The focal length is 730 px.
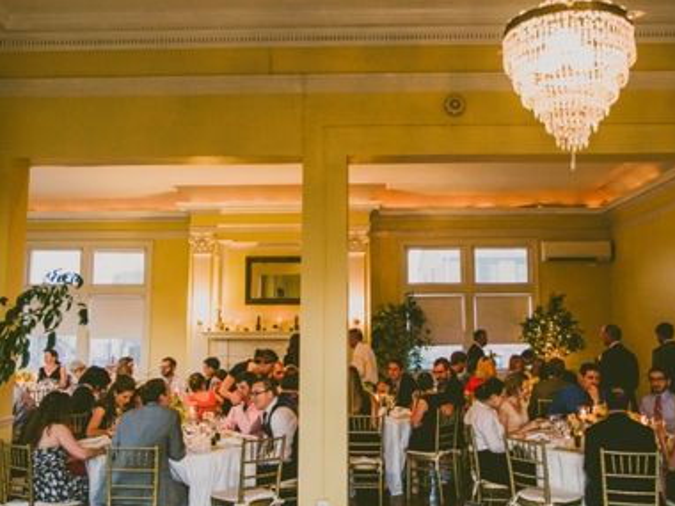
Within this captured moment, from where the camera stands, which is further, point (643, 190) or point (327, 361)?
point (643, 190)

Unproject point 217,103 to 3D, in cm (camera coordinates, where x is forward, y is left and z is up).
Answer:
(574, 95, 119)

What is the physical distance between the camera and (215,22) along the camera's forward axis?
18.6 feet

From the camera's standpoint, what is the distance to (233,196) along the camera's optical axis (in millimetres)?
12296

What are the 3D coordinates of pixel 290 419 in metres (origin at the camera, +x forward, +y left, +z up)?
(6.60, 0.42, -1.49)

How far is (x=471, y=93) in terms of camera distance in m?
5.63

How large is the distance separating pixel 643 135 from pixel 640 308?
6898 mm

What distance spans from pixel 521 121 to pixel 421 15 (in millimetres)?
1138

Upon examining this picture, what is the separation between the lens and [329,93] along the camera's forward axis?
5.68 meters

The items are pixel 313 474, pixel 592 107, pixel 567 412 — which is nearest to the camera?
pixel 592 107

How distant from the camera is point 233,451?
6150 mm

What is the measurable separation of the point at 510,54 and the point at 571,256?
10.1m

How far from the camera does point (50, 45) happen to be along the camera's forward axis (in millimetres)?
5856

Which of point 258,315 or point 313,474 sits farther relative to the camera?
point 258,315

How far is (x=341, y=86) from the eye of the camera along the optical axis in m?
5.68

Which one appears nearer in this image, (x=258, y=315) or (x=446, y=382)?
(x=446, y=382)

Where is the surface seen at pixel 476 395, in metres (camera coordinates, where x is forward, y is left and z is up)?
(7.10, -1.36, -1.37)

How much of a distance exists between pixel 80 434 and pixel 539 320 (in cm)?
797

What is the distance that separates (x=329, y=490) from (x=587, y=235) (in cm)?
926

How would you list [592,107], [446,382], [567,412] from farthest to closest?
[446,382]
[567,412]
[592,107]

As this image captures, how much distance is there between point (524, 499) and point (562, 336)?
6.99 meters

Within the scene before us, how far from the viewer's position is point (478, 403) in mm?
6799

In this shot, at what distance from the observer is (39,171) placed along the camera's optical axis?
10877 mm
